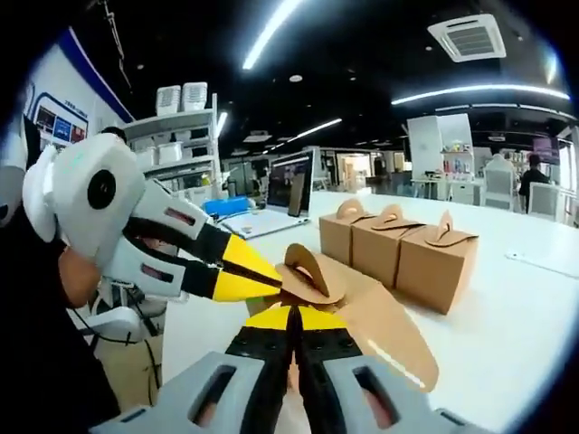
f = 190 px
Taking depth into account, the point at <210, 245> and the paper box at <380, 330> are 0.13 m apart.
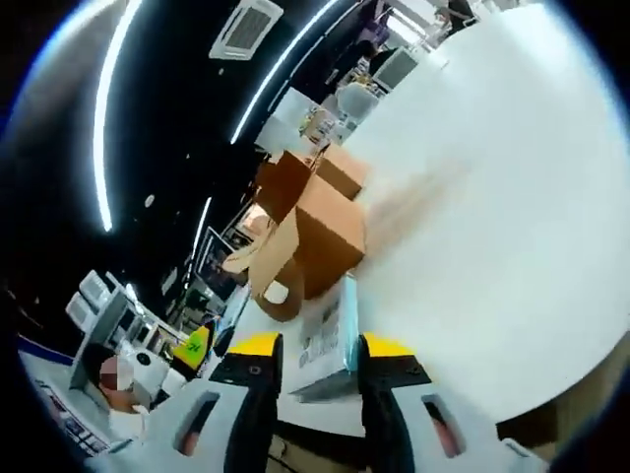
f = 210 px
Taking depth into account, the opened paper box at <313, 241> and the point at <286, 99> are 4.48 m apart.
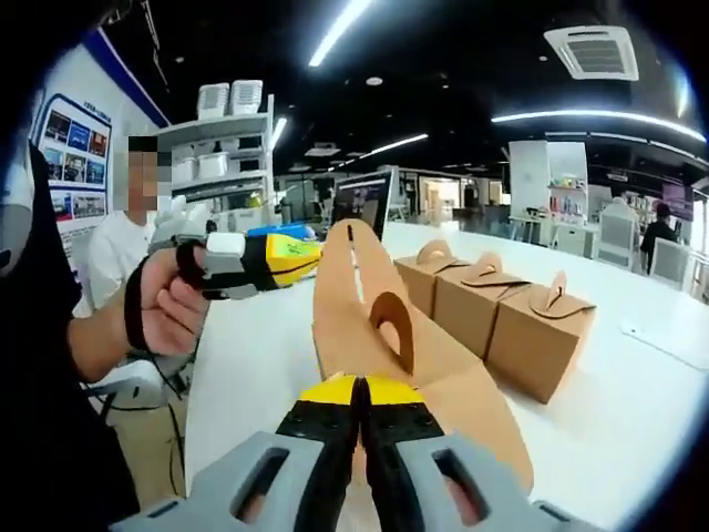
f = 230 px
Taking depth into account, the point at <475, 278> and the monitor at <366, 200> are 0.52 m apart.
